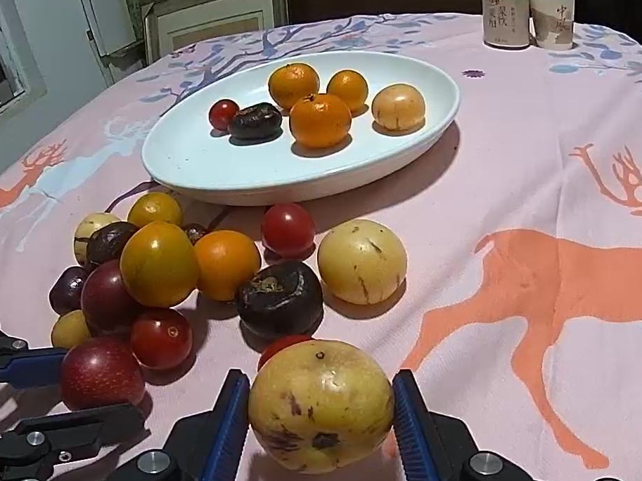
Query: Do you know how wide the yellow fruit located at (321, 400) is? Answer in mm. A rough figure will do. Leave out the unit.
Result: 38
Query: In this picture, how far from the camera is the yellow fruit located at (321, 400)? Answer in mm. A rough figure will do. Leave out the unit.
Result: 105
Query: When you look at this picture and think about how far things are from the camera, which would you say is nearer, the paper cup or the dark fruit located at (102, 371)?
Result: dark fruit
